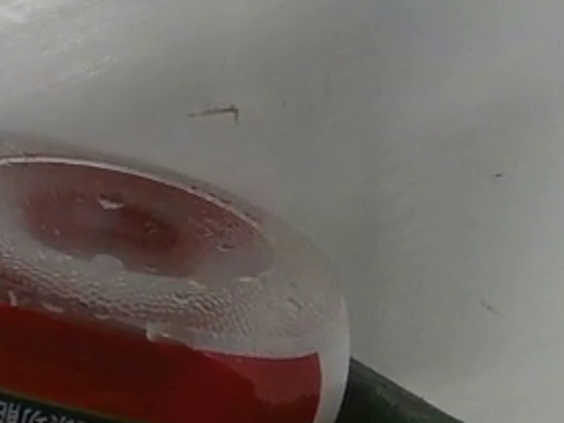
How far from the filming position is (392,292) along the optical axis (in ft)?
0.56

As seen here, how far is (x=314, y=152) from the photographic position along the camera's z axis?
0.16 m

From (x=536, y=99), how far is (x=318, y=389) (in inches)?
2.77

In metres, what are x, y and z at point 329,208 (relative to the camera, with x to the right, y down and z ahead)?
(0.008, 0.000, 0.164)

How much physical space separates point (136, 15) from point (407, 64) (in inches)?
1.81

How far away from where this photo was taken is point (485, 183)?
16.6cm

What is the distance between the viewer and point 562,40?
15.9cm

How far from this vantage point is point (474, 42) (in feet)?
0.52

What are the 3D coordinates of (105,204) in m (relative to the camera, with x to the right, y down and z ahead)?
(-0.028, -0.001, 0.138)

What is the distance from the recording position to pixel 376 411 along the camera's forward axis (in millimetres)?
115

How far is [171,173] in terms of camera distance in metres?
0.16

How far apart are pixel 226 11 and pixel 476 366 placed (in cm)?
8.2

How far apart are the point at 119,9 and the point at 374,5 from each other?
0.04 metres

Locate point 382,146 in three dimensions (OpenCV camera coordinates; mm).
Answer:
(16, -11, 161)

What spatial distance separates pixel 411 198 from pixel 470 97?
19 mm

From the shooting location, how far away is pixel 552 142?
16.5 cm

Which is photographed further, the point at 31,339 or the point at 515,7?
the point at 515,7

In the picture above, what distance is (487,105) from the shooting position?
0.16 metres

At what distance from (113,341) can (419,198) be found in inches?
3.13
